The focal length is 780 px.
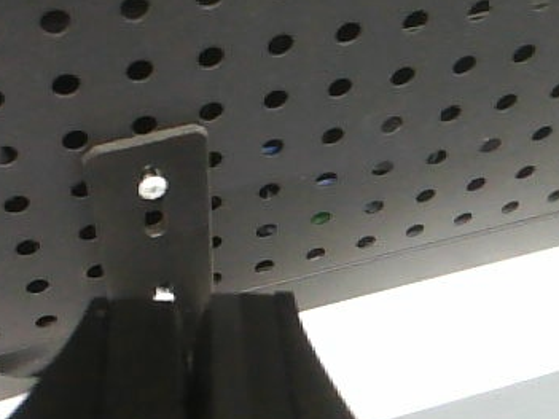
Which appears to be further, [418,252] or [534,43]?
[418,252]

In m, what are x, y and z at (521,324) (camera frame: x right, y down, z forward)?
(0.078, 0.037, 0.272)

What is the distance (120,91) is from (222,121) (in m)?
0.027

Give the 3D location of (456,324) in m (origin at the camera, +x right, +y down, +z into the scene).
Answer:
(0.056, 0.037, 0.267)

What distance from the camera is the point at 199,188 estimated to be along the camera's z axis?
0.630ft

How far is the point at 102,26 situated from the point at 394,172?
0.097 metres

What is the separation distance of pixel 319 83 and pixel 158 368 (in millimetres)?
106

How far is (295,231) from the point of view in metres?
0.223

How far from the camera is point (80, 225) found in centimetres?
19.2

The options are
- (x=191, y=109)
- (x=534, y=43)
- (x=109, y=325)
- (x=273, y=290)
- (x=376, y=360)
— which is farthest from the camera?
(x=376, y=360)

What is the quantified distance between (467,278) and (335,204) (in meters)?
0.075

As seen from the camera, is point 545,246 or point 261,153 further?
point 545,246

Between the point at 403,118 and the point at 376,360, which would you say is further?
the point at 376,360

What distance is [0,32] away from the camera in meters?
0.146

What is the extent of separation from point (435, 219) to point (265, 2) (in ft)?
0.342

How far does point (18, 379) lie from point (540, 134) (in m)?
0.164

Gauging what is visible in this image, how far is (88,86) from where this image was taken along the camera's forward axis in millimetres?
162

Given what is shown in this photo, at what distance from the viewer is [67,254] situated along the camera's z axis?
198 millimetres

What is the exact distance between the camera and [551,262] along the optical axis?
0.922 feet

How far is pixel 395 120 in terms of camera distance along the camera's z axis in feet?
0.675

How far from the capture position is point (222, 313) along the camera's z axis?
0.342ft

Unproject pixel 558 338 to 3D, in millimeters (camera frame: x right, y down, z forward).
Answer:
(92, 42, 281)

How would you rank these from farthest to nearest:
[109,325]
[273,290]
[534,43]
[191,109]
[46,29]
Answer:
1. [273,290]
2. [534,43]
3. [191,109]
4. [46,29]
5. [109,325]
